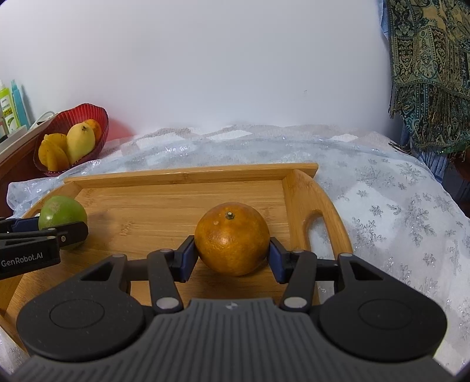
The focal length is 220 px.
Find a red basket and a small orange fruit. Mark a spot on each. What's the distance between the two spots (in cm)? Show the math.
Red basket: pixel (84, 112), depth ≈ 46.0 cm
Small orange fruit: pixel (232, 234), depth ≈ 12.1 cm
Gap in the image plane ≈ 45.3 cm
Depth gap = 46.0 - 12.1 = 33.9 cm
Distance = √(gap in the image plane² + depth gap²) = √(45.3² + 33.9²) = 56.6 cm
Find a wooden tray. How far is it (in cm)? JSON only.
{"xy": [141, 212], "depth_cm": 23.4}
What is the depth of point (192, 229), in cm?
20.7
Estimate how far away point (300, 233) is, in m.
0.18
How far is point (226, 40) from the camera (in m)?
0.42
